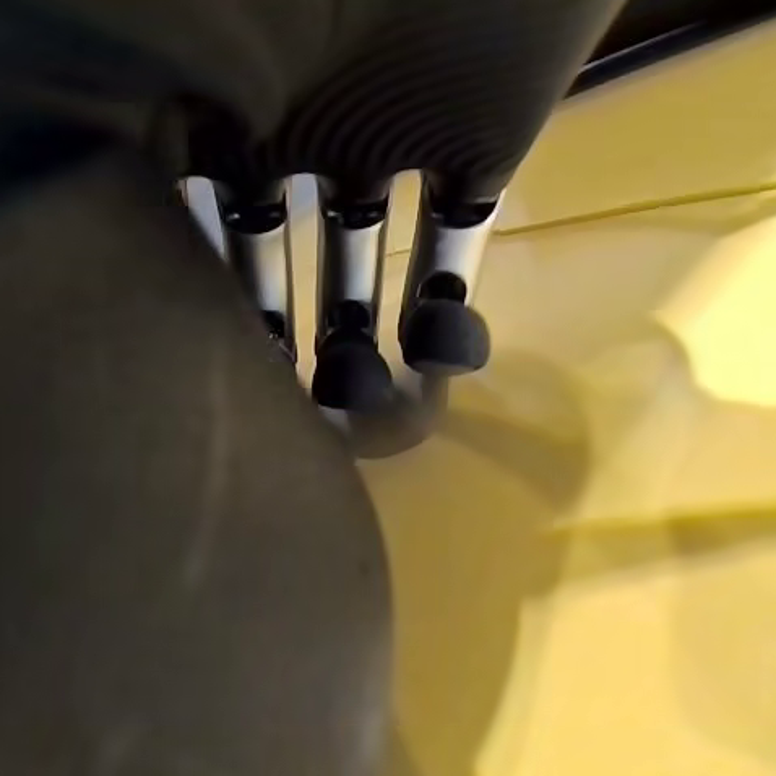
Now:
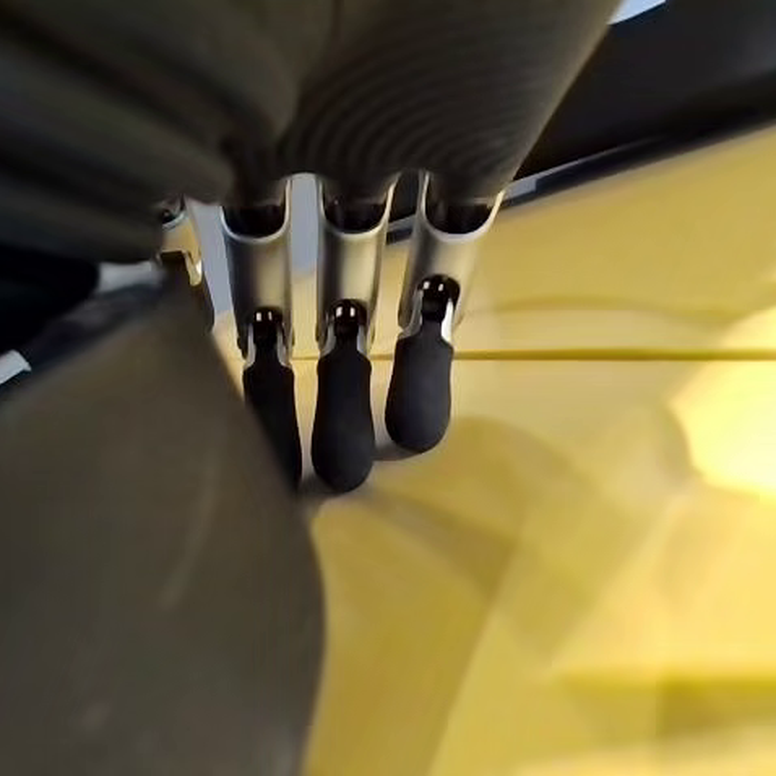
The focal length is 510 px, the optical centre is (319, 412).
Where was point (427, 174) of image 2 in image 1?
on the gripper
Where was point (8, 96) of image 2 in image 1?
on the gripper
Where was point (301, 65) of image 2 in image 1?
on the gripper
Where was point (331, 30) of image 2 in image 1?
on the gripper
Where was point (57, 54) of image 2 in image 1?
on the gripper
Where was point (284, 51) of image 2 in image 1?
on the gripper
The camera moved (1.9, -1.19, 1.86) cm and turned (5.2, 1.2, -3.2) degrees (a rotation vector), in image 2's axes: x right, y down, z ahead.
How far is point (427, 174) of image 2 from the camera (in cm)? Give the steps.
Same point in image 1: it moves with the camera, so can't triangulate
Depth ≈ 6.9 cm
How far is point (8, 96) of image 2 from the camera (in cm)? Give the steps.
Same point in image 1: it moves with the camera, so can't triangulate
Depth ≈ 3.6 cm
